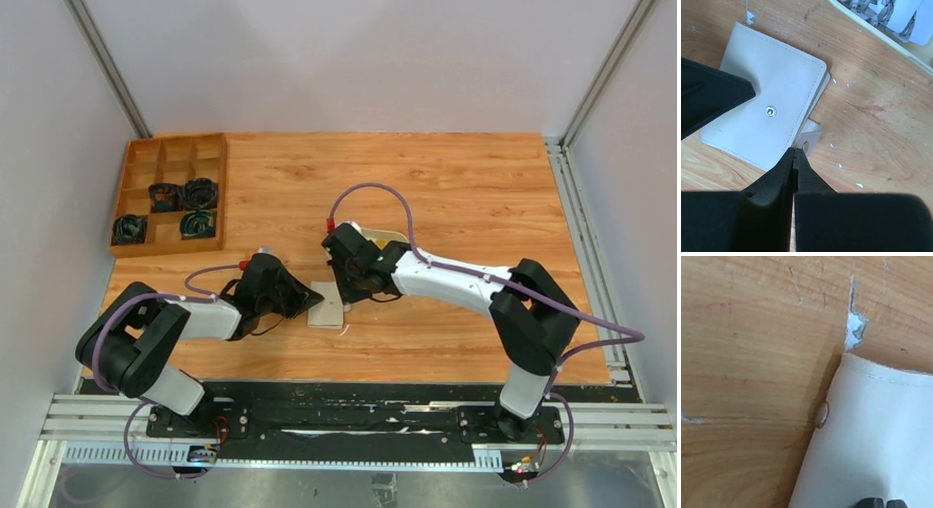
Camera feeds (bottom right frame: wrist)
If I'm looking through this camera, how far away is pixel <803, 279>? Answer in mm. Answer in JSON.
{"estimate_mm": 116}
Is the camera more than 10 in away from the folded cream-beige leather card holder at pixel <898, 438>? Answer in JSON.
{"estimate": false}
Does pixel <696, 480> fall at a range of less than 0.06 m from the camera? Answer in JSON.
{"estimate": false}
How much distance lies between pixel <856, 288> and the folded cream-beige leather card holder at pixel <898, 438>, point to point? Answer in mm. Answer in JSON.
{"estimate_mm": 43}
